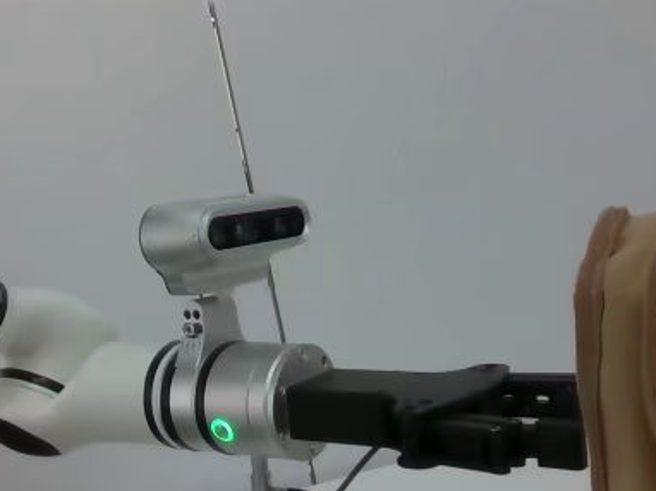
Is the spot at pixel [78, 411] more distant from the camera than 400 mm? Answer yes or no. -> Yes.
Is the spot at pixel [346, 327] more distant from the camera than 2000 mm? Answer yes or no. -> No.
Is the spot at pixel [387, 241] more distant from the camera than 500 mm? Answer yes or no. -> Yes.
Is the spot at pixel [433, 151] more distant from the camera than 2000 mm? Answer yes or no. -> No.
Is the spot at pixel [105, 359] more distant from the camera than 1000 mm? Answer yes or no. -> No.
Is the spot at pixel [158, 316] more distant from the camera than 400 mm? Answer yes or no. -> Yes.
